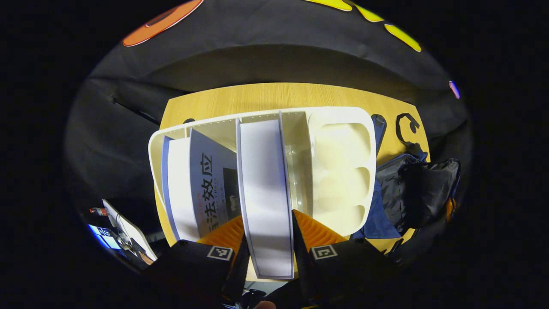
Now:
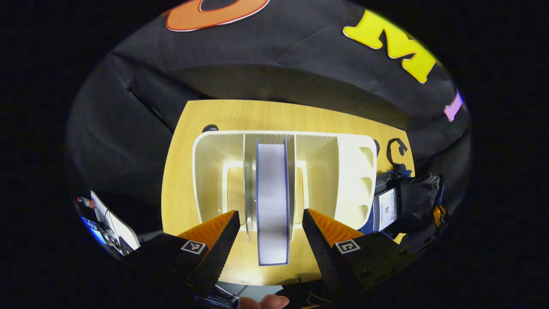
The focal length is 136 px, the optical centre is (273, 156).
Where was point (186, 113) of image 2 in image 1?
[168, 112]
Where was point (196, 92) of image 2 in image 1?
[176, 90]
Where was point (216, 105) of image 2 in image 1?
[194, 98]
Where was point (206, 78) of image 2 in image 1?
[177, 76]
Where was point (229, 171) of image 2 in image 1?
hidden
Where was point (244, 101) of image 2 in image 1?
[221, 89]
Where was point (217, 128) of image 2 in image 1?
[195, 122]
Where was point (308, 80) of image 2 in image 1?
[279, 54]
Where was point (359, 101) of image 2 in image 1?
[352, 71]
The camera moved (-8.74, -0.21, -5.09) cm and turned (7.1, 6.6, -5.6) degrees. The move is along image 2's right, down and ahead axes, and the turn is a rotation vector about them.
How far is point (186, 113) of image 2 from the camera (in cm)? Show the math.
Same point in image 1: (168, 112)
Lens distortion: too large to triangulate
Estimated depth ≈ 37.7 cm
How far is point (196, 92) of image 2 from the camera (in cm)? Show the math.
Same point in image 1: (176, 90)
Lens distortion: too large to triangulate
Estimated depth ≈ 35.9 cm
